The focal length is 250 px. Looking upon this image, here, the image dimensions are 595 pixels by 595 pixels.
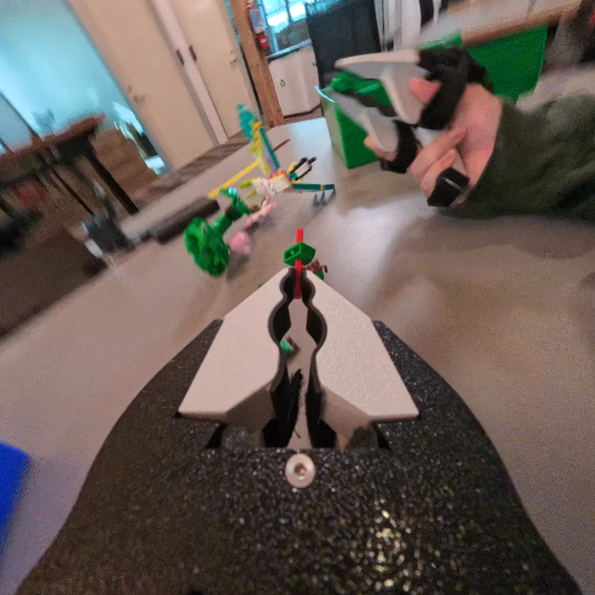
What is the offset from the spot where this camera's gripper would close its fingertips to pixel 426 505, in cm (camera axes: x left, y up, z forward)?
(-2.3, -5.3, -10.7)

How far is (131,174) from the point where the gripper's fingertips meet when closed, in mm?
4311

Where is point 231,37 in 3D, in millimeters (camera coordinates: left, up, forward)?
(1071, 4183, 4023)

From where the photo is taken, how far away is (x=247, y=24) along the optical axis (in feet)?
8.931

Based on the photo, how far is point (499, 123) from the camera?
218 millimetres

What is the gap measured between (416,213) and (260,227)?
0.710ft

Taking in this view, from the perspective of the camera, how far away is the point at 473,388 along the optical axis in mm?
159

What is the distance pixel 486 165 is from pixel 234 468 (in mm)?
298

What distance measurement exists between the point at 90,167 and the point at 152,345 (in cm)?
405.3

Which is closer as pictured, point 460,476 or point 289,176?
point 460,476

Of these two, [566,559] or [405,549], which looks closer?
[405,549]

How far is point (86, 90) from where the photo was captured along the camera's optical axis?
9.500 ft

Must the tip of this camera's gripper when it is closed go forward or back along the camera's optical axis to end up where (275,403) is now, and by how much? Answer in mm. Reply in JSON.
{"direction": "back", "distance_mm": 80}

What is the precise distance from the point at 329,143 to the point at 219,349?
61.6cm

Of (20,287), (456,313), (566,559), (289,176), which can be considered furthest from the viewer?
(20,287)

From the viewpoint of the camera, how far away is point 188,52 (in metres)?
3.518

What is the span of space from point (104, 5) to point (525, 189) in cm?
473.9

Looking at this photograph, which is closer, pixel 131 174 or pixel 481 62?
pixel 481 62

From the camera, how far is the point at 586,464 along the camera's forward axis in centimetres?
12.4

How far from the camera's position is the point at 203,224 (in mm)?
306

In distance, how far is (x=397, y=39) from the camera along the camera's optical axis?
4.666m

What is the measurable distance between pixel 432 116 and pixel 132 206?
2084 millimetres

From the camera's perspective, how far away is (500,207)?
0.251 metres

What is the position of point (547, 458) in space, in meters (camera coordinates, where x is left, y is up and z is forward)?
(-0.129, -0.083, 0.129)

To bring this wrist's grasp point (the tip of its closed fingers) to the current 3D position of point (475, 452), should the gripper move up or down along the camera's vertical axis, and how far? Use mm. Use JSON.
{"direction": "down", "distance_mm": 50}

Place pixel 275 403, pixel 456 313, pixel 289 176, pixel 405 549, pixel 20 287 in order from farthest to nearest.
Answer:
pixel 20 287
pixel 289 176
pixel 456 313
pixel 275 403
pixel 405 549

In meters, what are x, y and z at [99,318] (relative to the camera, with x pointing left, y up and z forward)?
(0.256, -0.028, 0.324)
